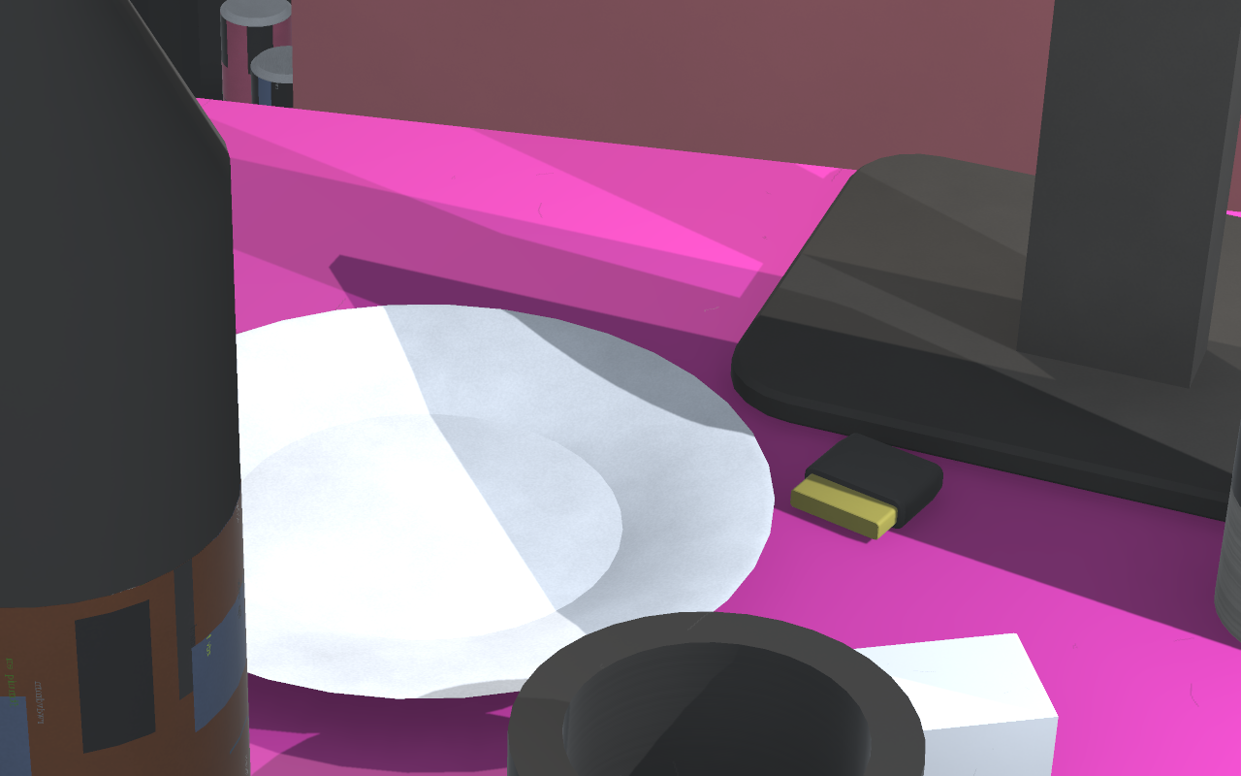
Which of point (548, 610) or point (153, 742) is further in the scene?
point (548, 610)

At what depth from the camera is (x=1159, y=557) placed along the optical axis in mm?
1000

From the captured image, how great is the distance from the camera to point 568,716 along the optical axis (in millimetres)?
855

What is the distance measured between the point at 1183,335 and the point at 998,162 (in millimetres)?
422

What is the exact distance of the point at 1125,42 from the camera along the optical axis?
1.01m

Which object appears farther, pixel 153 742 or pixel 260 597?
pixel 260 597

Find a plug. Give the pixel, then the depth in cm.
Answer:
[867,486], 100.7 cm

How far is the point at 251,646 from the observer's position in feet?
3.04

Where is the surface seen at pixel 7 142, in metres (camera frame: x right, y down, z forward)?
(-0.117, -0.047, 0.657)

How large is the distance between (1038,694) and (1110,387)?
7.02 inches

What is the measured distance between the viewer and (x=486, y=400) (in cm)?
104.7

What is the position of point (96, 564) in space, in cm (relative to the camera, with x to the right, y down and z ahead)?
(-10.6, 3.6, 69.9)

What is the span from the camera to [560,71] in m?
1.48

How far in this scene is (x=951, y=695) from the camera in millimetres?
903

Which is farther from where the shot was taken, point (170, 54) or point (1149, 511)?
point (170, 54)

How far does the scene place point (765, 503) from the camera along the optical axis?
98.6 cm

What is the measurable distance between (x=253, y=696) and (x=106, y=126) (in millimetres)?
297

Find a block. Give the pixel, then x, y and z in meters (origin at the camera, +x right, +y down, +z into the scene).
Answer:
[975, 704], at (0.093, 0.083, 0.900)

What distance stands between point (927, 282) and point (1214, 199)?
0.12m
